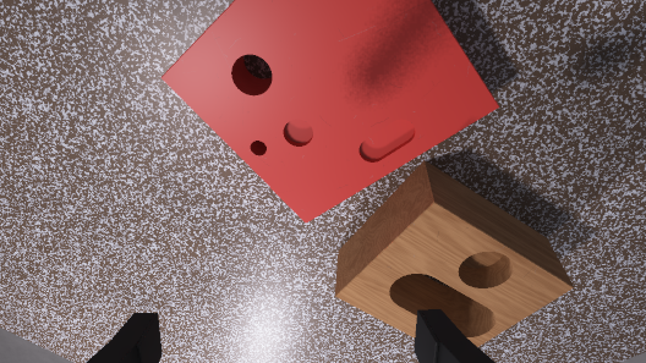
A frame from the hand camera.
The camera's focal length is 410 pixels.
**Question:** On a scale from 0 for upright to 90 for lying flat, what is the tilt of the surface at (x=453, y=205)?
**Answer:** 1°.

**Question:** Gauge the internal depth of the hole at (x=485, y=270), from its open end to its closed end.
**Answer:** 2 cm.

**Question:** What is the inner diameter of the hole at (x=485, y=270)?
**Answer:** 3 cm.

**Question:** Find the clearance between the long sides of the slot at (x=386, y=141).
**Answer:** 2 cm.

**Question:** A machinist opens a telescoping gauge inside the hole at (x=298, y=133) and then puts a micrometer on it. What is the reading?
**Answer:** 2 cm.

